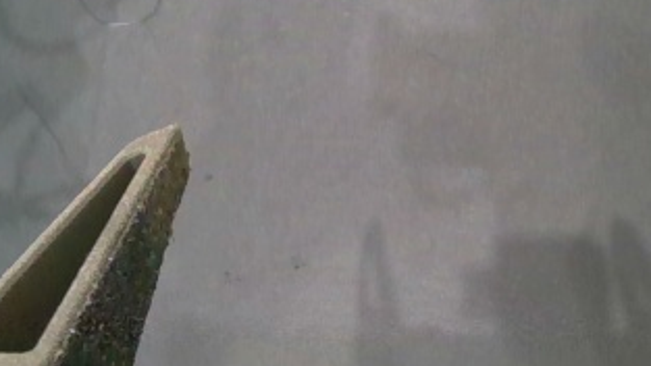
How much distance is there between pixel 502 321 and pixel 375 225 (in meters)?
0.07

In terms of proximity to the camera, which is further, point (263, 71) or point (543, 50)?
point (263, 71)

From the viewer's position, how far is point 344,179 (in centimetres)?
29.1

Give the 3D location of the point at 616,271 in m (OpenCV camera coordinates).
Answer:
(0.115, 0.035, 0.258)

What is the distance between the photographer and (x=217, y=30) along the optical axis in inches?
12.26

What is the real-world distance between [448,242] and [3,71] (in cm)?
23.0

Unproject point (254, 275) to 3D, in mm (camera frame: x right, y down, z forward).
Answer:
(-30, 40, 299)

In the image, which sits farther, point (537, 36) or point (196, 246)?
point (196, 246)

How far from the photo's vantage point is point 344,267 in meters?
0.29

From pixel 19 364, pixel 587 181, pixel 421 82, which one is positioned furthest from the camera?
pixel 421 82

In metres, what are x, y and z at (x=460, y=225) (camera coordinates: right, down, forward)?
(0.056, 0.018, 0.276)

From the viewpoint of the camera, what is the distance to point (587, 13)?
268 mm

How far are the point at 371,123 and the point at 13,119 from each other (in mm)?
176

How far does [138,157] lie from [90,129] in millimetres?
226

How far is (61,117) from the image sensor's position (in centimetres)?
33.0

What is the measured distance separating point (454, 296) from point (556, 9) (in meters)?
0.13

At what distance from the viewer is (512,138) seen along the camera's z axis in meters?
0.27

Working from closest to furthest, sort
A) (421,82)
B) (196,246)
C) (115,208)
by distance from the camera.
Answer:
(115,208), (421,82), (196,246)

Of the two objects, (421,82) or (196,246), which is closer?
(421,82)

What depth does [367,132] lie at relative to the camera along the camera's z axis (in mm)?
290

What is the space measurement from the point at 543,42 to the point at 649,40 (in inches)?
1.64

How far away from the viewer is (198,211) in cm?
30.8

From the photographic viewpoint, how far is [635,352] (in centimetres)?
25.4
